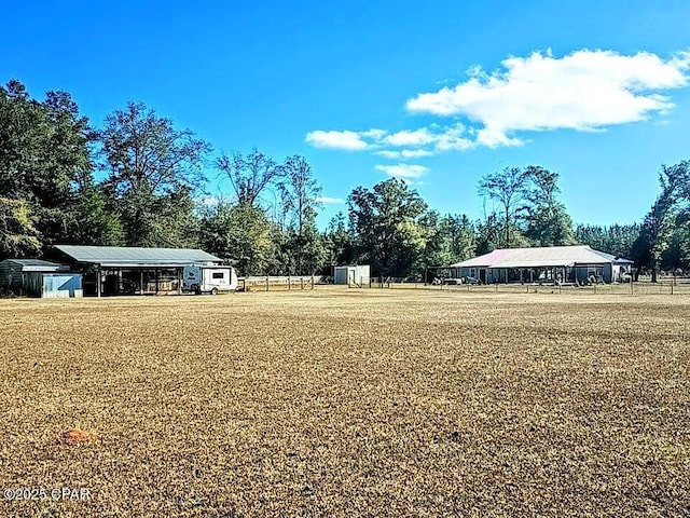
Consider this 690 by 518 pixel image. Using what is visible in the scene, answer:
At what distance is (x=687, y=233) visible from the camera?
6412cm

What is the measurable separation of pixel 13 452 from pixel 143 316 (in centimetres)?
1508

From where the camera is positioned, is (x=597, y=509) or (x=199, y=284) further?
(x=199, y=284)

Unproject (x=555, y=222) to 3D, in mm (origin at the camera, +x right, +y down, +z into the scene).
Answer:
(27369, -4690, 75750)

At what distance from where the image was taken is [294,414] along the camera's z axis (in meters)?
6.47

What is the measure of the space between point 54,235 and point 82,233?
6.15ft

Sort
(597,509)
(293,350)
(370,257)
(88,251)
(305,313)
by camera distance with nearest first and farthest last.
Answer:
(597,509) < (293,350) < (305,313) < (88,251) < (370,257)

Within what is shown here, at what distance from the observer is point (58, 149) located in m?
41.7

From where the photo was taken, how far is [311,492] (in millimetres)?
4340

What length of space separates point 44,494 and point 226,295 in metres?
35.7

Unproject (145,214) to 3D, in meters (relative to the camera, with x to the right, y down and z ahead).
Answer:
(-16.77, -3.75, 48.91)

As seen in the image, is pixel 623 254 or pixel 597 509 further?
pixel 623 254

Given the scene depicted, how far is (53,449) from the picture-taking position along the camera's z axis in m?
5.31

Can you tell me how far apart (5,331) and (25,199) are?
28.3 meters

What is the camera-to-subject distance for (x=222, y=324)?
55.5 feet

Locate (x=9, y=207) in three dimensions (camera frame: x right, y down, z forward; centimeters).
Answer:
(-2078, -317, 3609)

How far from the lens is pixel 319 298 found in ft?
111

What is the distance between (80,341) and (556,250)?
2212 inches

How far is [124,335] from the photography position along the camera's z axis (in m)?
14.0

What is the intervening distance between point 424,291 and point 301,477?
1535 inches

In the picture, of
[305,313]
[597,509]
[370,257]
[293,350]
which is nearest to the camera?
[597,509]

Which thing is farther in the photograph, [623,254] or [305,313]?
[623,254]

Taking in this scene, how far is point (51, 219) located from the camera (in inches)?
1604
